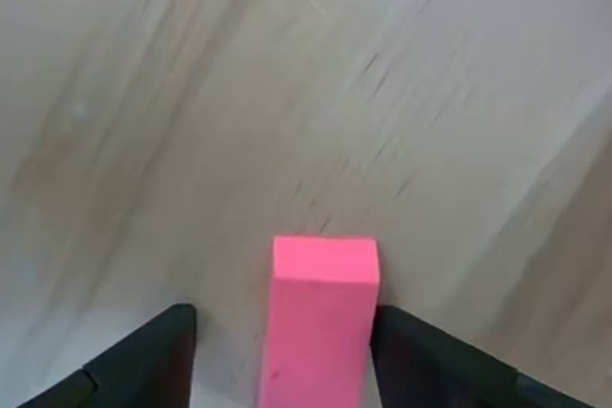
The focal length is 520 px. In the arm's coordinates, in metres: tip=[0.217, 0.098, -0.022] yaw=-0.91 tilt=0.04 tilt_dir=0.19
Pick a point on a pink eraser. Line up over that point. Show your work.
Pink eraser: pixel (316, 348)
Where the gripper would land: (292, 332)
Gap right in the image ≈ 0.004 m
Gap up in the image ≈ 0.002 m
Image right, in the arm's axes = (cos(yaw), sin(yaw)) = (cos(-0.91), sin(-0.91)) = (0.614, -0.790)
Image up, in the arm's axes = (-sin(yaw), cos(yaw)) = (0.790, 0.614)
Move = gap right × image right + gap up × image up = 0.004 × (0.614, -0.790) + 0.002 × (0.790, 0.614) = (0.004, -0.002) m
New position = tip + move = (0.217, 0.098) + (0.004, -0.002) = (0.221, 0.096) m
Length of the move = √(0.004² + (-0.002)²) = 0.004 m
Lined up to begin with (within 0.02 m)? 0.004 < 0.02, so yes
